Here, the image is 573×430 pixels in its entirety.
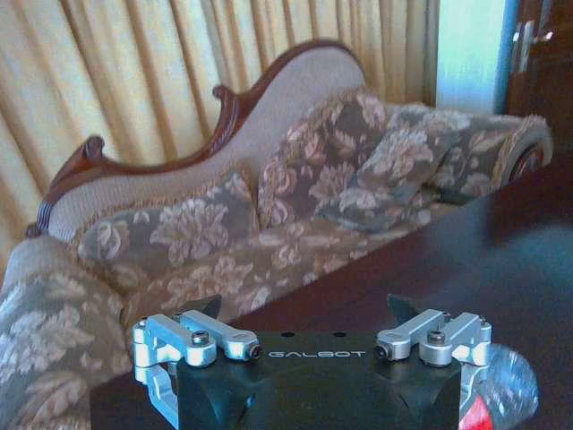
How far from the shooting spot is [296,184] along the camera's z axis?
150.6 cm

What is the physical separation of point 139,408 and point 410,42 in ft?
9.738

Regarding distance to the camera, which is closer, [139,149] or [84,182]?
[84,182]

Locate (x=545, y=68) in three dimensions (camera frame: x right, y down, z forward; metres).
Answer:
(1.439, -0.845, 1.951)

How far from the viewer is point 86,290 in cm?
109.0

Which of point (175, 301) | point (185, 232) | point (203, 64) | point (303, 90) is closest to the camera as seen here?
point (175, 301)

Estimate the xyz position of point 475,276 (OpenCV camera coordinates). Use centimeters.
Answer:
(26.7, 8.0, 49.8)

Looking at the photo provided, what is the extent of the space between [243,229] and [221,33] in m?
1.220

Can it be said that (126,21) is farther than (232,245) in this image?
Yes

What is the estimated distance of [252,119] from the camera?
1644 mm

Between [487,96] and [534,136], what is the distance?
0.966 meters

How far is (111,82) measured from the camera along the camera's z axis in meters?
1.796

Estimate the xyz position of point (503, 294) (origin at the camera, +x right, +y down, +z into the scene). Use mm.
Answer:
(284, 98, 460)

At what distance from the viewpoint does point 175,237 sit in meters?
1.330

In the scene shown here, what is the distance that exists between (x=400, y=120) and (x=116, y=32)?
1.445 meters

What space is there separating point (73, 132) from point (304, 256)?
1381 mm

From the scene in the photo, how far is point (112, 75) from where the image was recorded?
178.6cm

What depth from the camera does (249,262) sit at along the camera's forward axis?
131.2 centimetres

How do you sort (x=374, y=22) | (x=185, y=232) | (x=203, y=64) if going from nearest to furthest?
(x=185, y=232) → (x=203, y=64) → (x=374, y=22)

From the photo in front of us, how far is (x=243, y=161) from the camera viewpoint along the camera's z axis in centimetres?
160.5

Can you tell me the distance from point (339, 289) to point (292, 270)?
72.4cm

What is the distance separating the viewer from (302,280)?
1.173 metres

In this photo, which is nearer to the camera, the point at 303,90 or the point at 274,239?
the point at 274,239
